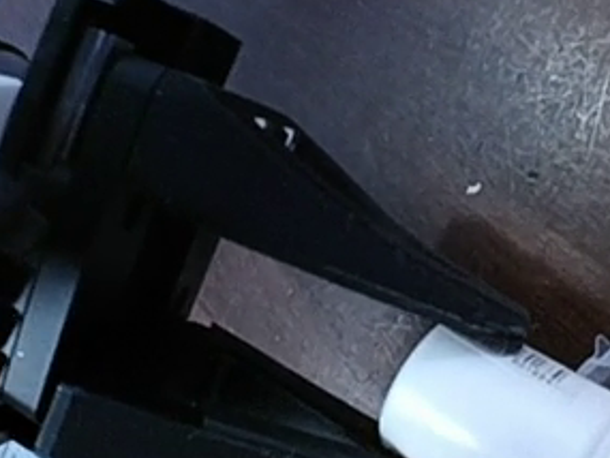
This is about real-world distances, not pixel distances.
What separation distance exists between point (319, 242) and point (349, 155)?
122mm

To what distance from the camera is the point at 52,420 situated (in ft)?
0.409

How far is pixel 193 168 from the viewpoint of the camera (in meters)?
0.121

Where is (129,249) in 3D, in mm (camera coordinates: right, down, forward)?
(-33, 4, 135)

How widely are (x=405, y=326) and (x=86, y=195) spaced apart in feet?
0.389

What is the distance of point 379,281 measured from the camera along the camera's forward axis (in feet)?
0.411

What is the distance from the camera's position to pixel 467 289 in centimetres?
12.8

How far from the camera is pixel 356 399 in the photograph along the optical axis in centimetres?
22.1

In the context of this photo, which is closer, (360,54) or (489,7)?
(489,7)

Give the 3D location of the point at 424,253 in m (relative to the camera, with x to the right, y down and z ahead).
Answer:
(0.022, 0.005, 0.131)

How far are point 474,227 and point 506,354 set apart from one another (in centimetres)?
7.6

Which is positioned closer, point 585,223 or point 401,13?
point 585,223

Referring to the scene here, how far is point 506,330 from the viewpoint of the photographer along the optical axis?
0.130 metres

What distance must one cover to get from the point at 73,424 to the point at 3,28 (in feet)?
1.600

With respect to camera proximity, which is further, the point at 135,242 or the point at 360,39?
the point at 360,39

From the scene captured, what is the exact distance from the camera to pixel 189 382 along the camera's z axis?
144 millimetres

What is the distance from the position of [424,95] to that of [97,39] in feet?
0.414

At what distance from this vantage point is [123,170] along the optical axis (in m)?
0.122

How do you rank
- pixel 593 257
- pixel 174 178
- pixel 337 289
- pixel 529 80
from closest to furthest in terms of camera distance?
pixel 174 178 → pixel 593 257 → pixel 529 80 → pixel 337 289

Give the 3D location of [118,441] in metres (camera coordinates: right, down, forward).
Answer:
(-0.034, 0.039, 0.126)

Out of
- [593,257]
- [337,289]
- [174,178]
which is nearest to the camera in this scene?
[174,178]

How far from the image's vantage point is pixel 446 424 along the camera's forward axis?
0.416ft

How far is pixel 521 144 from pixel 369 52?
0.237 ft
